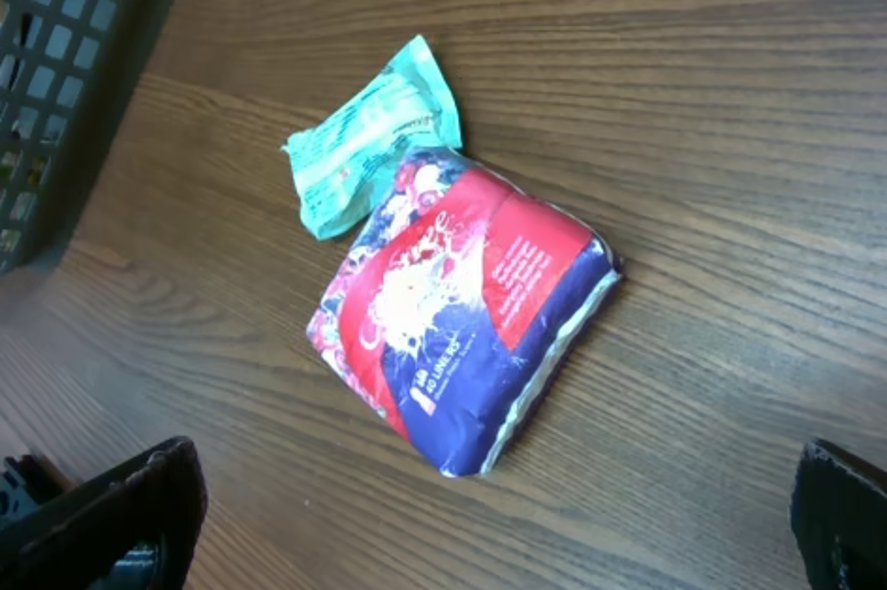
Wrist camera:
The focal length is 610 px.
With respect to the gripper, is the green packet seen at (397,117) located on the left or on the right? left
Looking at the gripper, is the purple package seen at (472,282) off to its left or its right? left
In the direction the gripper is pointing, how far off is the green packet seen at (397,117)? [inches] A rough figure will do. ~11 inches
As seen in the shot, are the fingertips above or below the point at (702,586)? above
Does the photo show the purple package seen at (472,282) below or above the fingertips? above
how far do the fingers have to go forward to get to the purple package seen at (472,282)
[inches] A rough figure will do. ~7 inches
